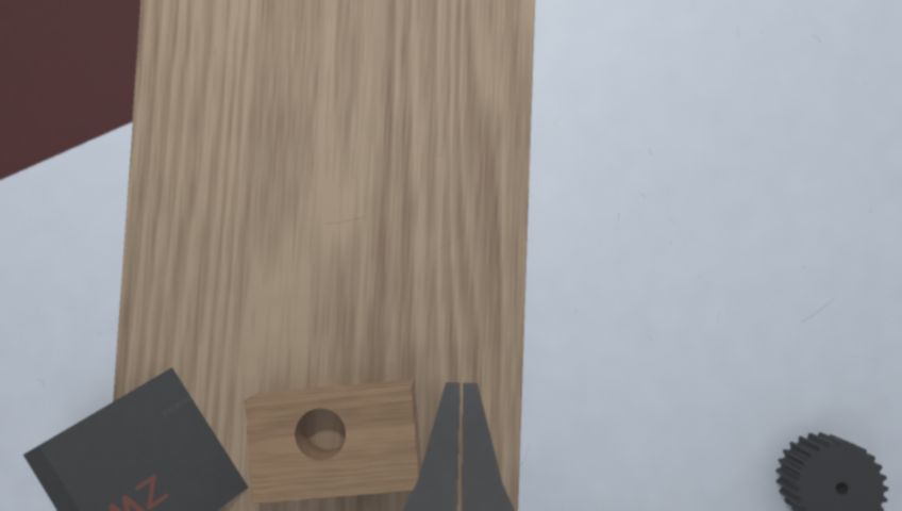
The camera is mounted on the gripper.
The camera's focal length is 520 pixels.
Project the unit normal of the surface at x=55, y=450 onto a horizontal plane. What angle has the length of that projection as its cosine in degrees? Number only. 64
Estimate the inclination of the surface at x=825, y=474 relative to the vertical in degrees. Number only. 90
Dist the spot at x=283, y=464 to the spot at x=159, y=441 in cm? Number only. 7.1
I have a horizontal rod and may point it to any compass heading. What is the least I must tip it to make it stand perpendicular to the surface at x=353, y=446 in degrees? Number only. 90
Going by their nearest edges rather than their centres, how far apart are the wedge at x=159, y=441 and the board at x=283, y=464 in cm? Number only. 0.9
